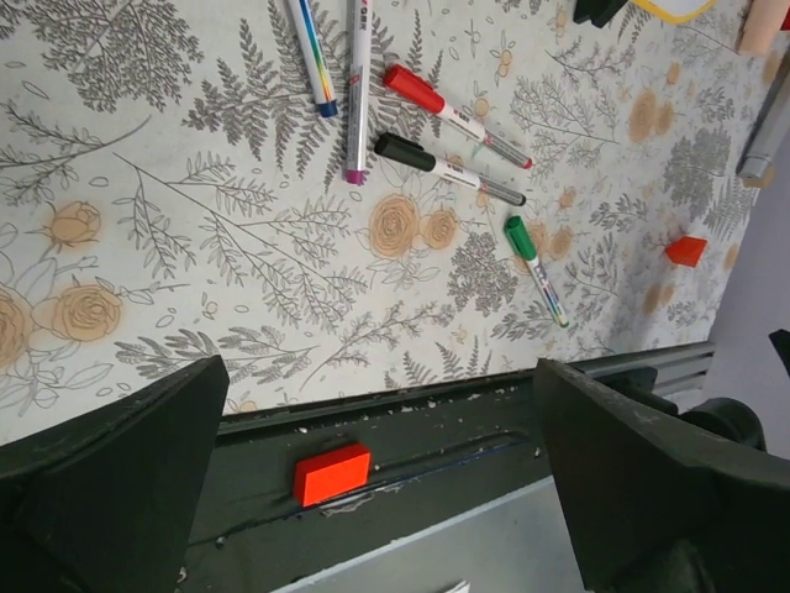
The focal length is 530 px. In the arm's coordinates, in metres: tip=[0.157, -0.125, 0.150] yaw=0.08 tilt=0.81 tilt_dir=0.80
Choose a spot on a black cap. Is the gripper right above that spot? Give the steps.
Black cap: pixel (394, 147)
Spot straight below the gripper: (192, 253)
Offset right in the image ~ 0.115 m
Offset up in the image ~ 0.044 m
Image right, in the arm's axes = (cos(yaw), sin(yaw)) = (cos(0.08), sin(0.08)) = (0.997, 0.080)
Image up, in the arm's axes = (-sin(yaw), cos(yaw)) = (-0.080, 0.997)
Move = offset right * image right + offset up * image up = 0.115 * (0.997, 0.080) + 0.044 * (-0.080, 0.997) = (0.111, 0.053) m
Target = tip + move = (0.157, -0.125) + (0.111, 0.053) = (0.268, -0.072) m
Distance to move = sqrt(0.111**2 + 0.053**2) = 0.123 m
Lined up (within 0.02 m)? 0.123 >= 0.02, so no
